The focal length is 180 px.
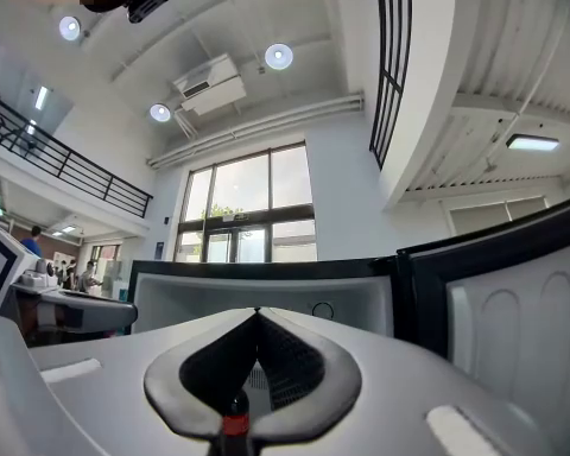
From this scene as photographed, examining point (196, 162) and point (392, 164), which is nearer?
point (392, 164)

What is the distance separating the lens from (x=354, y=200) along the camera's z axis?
312.3 cm

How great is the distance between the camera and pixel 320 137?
3681mm

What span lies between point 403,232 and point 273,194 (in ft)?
8.493

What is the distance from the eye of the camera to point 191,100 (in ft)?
10.476

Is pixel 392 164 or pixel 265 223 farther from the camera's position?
pixel 265 223

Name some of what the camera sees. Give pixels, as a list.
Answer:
- distant bottle (230, 430)

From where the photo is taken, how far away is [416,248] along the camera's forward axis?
15.2cm

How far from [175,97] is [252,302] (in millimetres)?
5083

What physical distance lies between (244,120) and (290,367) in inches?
191.48

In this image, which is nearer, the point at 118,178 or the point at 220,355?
the point at 220,355

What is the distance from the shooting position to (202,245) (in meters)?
3.953

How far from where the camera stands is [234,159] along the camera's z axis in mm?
4473

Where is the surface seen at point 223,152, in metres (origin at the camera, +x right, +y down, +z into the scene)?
(-1.568, -1.994, 4.299)

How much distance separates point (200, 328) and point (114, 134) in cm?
555.5

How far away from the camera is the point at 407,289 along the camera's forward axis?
14.8 centimetres

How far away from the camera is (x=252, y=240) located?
373.8 centimetres

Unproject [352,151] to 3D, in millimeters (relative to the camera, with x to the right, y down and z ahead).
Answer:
(1364, -1502, 3370)
